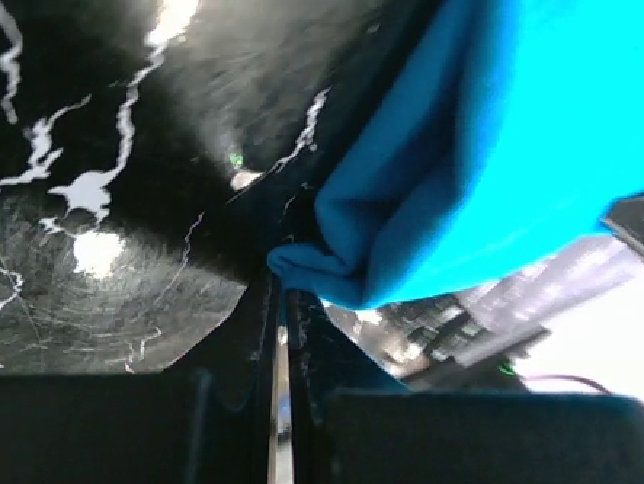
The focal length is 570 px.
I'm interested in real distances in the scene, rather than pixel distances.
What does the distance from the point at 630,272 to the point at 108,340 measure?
58.4 centimetres

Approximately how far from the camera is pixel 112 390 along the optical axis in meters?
0.03

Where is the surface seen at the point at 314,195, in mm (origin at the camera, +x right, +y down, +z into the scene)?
(-2, -11, 131)

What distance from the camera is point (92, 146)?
0.274 ft

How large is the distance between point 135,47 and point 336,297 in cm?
7.7

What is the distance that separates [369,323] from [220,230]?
0.13 m

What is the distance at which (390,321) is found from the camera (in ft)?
0.83

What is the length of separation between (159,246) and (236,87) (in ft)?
0.13

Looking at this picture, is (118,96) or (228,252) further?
(228,252)

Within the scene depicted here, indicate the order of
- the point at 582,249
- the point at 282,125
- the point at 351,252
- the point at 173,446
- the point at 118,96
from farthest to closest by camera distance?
1. the point at 582,249
2. the point at 351,252
3. the point at 282,125
4. the point at 118,96
5. the point at 173,446

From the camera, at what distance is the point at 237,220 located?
122mm

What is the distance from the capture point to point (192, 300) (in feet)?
0.46

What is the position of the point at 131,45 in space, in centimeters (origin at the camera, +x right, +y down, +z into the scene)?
(-2.6, -2.6, 7.4)

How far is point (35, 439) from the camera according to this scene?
1.25 inches

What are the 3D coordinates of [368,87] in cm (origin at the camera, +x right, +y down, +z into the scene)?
(0.9, -3.0, 11.0)

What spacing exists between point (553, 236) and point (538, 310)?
245mm

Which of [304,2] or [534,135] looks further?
[534,135]

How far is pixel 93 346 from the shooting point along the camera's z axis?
0.13 meters

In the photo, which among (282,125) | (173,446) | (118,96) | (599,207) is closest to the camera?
(173,446)

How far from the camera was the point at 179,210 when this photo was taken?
4.24 inches

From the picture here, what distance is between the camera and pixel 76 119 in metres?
0.08

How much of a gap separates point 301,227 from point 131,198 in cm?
5.1

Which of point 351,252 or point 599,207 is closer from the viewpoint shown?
point 351,252
